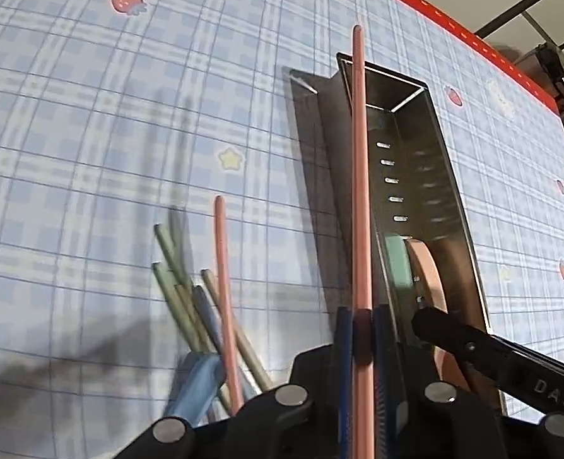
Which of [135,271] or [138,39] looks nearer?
[135,271]

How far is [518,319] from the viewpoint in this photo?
328 millimetres

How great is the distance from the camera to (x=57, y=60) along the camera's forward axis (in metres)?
0.196

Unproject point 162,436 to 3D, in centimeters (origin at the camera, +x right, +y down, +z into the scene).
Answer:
(-2.6, 4.0, 6.7)

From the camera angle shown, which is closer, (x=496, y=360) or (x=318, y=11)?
(x=496, y=360)

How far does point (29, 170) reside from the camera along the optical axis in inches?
6.89

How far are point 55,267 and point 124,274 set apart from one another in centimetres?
3.7

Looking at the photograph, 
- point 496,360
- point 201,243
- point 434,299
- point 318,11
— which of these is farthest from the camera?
point 318,11

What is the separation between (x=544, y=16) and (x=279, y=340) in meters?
1.634

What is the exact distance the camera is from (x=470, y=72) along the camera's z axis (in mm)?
445

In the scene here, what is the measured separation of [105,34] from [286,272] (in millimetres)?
197

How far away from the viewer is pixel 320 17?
1.062 ft

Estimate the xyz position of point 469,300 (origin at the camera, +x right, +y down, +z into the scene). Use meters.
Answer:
(0.134, 0.052, 0.254)

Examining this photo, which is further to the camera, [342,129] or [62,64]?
[342,129]

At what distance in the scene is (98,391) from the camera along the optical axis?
16.2 centimetres

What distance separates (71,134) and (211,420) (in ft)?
0.556

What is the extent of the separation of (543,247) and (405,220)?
0.248 meters

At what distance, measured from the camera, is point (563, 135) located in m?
0.580

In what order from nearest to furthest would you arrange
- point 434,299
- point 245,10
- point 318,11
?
point 434,299 < point 245,10 < point 318,11

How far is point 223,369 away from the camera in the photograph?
0.183 m

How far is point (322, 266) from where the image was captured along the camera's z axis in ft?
0.799

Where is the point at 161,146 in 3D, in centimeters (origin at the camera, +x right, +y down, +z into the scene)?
(-7.2, -4.7, 21.7)

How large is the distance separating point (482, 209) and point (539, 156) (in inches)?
9.26
